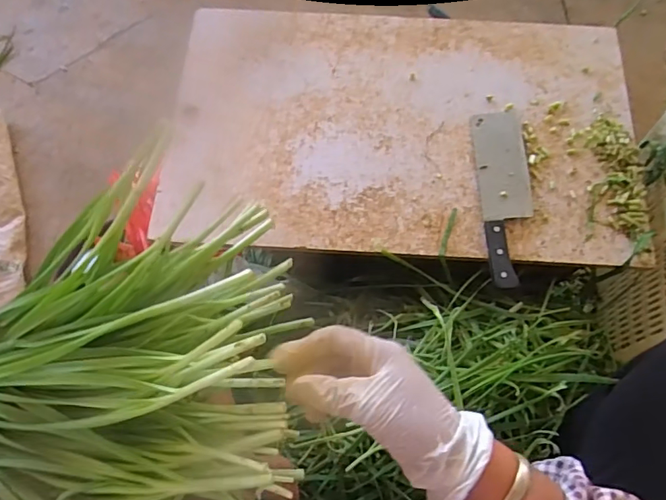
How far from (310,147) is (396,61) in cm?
19.5

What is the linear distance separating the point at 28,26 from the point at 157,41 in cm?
32.6

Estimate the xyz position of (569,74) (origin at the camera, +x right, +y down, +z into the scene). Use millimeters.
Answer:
(344, -256, 728)

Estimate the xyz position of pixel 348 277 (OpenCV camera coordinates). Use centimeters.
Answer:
(2.5, 4.3, 78.9)

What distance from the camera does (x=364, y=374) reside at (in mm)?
346

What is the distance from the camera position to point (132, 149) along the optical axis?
3.692 feet

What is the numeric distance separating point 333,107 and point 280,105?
7.8 cm

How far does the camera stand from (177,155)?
0.704m

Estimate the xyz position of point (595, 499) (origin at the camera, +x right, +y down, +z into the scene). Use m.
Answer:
(0.172, 0.163, 0.321)

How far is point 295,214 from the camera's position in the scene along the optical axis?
68.4cm

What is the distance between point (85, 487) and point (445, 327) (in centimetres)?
42.3

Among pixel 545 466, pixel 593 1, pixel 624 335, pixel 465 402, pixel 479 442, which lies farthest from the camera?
pixel 593 1

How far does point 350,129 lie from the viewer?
0.724 m

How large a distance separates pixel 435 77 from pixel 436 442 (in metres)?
0.589

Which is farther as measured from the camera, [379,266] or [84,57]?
[84,57]

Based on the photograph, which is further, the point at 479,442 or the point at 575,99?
the point at 575,99

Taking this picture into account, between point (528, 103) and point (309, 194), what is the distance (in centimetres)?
34.5

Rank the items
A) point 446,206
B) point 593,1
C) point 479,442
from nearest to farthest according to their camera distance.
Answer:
point 479,442 < point 446,206 < point 593,1

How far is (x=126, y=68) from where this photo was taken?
1224mm

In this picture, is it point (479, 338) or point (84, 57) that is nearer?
point (479, 338)

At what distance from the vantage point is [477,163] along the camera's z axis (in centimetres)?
69.1

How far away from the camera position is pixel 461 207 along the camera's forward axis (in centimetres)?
67.4

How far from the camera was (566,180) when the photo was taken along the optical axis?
677mm
